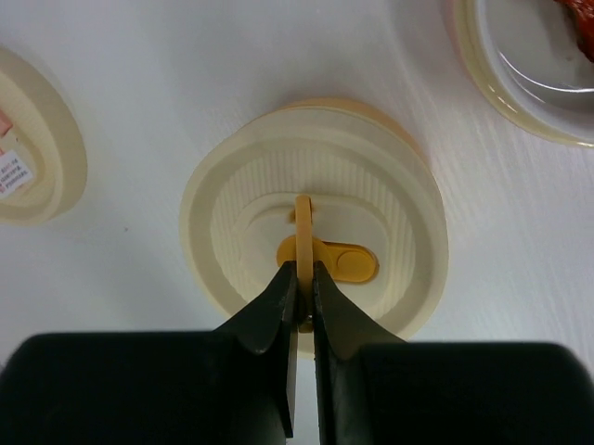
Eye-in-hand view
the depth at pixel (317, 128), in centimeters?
13.3 cm
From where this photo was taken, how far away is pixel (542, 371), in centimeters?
3.2 cm
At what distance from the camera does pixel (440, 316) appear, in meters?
0.228 m
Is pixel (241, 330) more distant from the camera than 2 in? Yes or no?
yes
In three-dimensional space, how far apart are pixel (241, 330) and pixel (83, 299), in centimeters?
29.0 cm
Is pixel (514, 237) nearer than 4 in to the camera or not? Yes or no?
no
